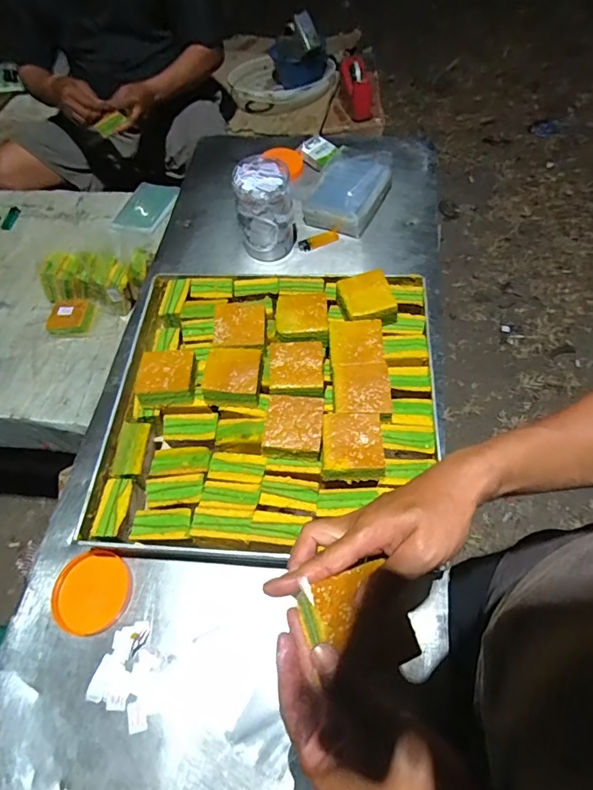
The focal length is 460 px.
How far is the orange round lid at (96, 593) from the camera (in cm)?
59.7
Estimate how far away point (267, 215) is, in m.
0.792
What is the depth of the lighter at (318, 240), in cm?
88.6
